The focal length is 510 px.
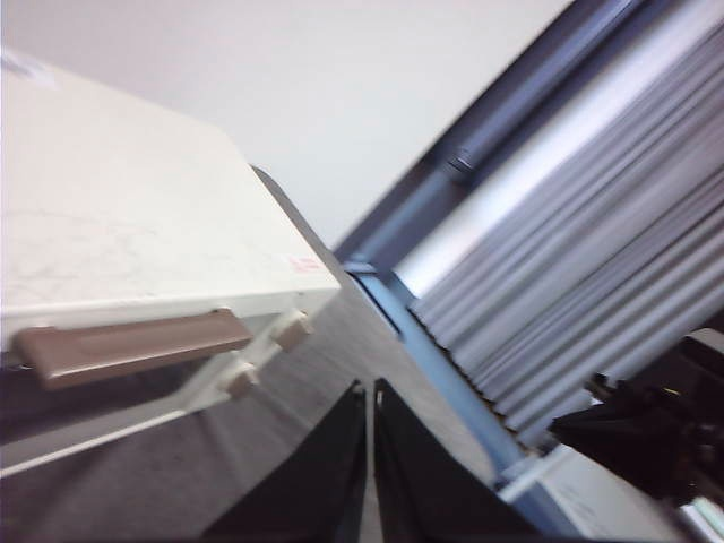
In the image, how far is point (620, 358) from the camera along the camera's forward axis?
2578 millimetres

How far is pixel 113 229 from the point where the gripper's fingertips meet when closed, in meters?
0.222

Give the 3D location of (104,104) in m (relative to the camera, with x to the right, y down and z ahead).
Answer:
(-0.197, -0.124, 0.382)

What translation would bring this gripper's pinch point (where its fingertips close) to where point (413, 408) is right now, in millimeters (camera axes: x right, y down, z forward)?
(72, 203, 751)

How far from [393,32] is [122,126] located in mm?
884

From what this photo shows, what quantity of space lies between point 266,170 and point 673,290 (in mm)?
2165

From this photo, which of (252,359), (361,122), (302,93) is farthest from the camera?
(361,122)

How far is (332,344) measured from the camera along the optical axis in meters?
0.822

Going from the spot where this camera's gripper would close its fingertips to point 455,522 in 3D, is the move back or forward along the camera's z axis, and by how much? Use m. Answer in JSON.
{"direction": "back", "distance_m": 0.056}

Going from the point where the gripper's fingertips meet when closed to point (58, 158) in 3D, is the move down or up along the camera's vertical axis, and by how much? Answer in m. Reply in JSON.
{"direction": "up", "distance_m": 0.094}

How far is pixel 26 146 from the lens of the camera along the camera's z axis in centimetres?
28.0

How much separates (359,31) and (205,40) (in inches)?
13.36

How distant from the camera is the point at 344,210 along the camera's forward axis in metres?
1.548

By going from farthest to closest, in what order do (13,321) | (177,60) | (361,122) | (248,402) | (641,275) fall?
1. (641,275)
2. (361,122)
3. (177,60)
4. (248,402)
5. (13,321)

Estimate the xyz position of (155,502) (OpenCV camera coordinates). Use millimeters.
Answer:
(-175, 188, 420)

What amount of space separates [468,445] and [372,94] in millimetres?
824

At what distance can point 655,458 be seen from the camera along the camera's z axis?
1.156 feet

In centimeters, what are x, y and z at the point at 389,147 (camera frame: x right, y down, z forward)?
(5.4, -35.2, 145.2)

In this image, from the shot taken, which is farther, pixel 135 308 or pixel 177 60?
pixel 177 60

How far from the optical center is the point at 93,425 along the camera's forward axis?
373 millimetres

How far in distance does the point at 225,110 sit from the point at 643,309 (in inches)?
90.32

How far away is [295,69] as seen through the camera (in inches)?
40.72

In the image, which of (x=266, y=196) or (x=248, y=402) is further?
(x=248, y=402)

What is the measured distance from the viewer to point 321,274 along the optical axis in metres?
0.451

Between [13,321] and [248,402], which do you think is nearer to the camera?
[13,321]

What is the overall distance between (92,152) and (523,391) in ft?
8.993

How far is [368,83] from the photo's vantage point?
3.944 feet
